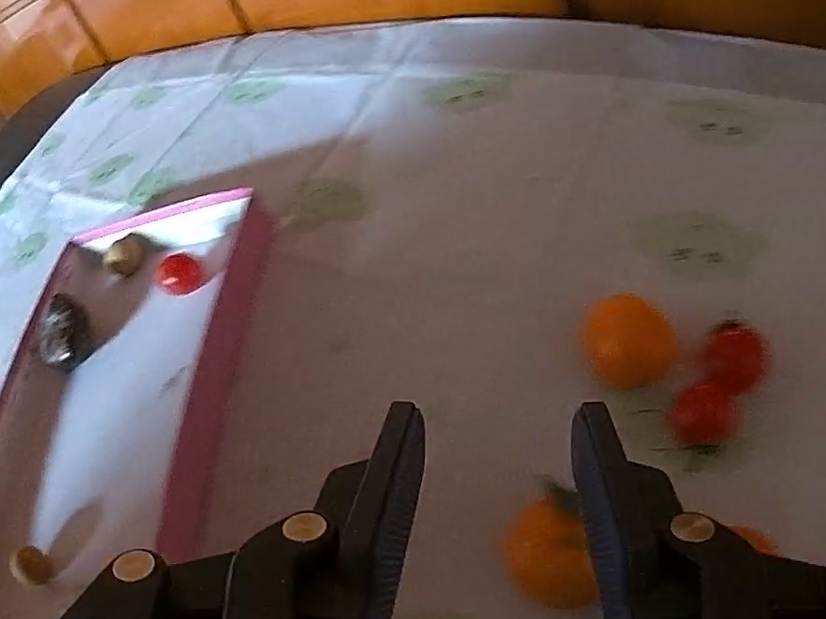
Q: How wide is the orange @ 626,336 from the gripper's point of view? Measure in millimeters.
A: 36 mm.
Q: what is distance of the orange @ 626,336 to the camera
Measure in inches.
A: 8.8 in.
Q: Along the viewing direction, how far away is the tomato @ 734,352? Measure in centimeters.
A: 21.5 cm.
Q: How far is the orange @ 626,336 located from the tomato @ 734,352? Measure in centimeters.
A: 4.5 cm.
